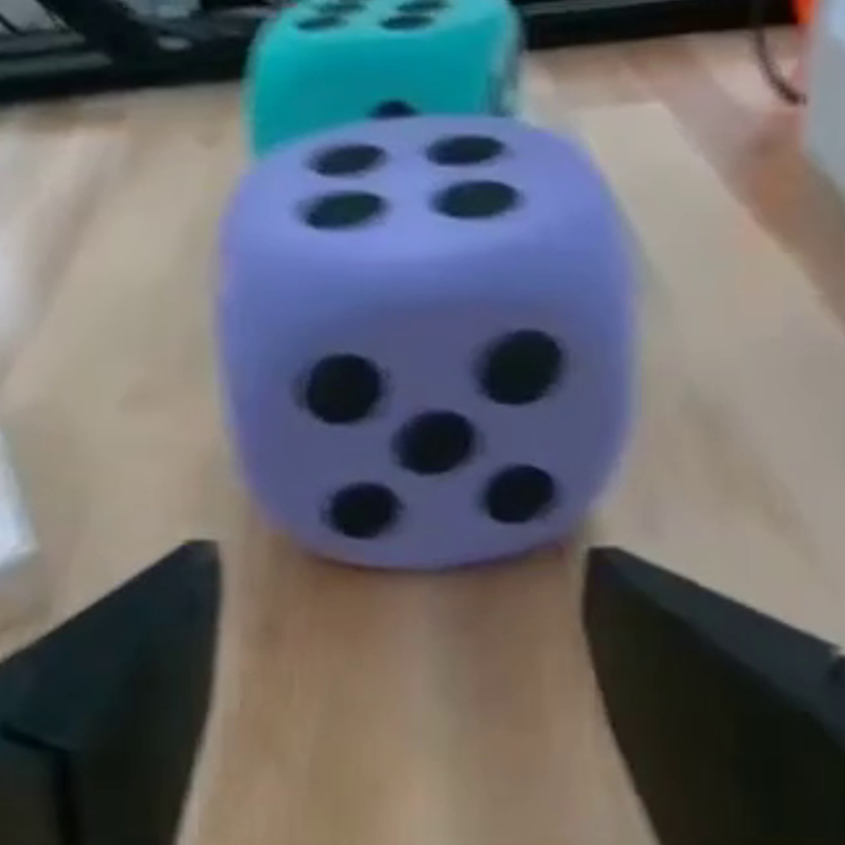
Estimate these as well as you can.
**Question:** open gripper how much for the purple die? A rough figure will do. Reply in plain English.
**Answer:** About 8 cm.

